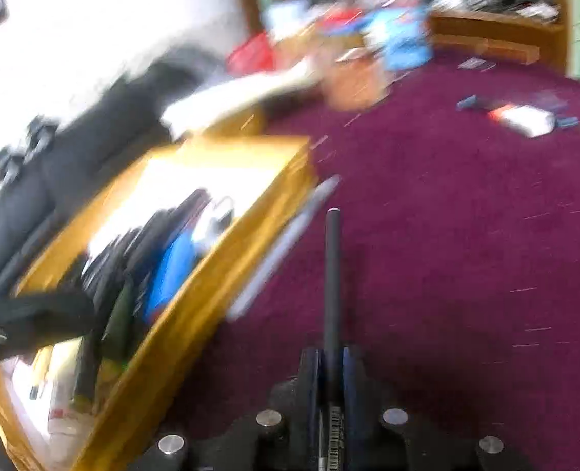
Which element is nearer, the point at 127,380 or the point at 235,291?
the point at 127,380

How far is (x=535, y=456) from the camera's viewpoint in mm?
81

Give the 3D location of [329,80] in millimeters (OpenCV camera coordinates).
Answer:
(46, -203, 374)

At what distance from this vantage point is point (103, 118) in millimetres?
1056

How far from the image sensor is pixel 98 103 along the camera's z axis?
1086mm

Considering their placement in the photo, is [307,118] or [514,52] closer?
[307,118]

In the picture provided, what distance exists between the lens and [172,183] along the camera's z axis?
0.345m

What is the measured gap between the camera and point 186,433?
0.454 feet

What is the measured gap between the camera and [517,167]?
0.229 m

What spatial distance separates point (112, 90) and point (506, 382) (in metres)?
1.527

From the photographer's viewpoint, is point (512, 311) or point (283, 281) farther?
point (283, 281)

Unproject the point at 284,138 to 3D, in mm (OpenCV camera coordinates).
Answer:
(-8, -119, 374)

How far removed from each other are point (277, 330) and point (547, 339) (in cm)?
15.6

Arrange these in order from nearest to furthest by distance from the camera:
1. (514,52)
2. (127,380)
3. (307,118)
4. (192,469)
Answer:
(192,469) → (127,380) → (307,118) → (514,52)

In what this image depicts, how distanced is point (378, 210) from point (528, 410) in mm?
171

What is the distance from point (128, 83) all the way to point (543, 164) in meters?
1.464

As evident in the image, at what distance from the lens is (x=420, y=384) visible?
0.130 metres

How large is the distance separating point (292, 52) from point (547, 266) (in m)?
0.433

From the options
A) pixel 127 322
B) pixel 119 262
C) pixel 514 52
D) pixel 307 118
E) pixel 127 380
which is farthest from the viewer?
pixel 514 52

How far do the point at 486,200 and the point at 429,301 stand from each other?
0.109 meters

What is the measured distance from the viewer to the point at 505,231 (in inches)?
7.16

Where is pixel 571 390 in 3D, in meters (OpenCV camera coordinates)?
(0.140, 0.073, 0.095)

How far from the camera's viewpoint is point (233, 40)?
1.580 meters
